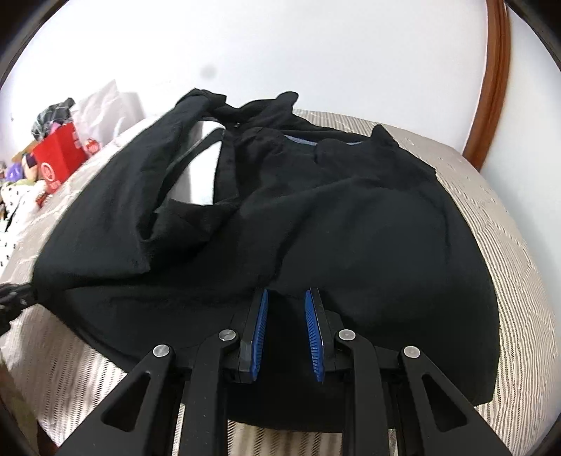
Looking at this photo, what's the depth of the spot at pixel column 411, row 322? 112 mm.
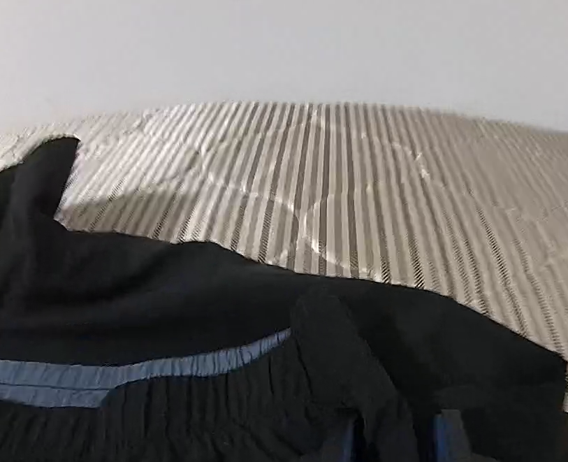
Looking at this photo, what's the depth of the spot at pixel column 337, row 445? 86 mm.
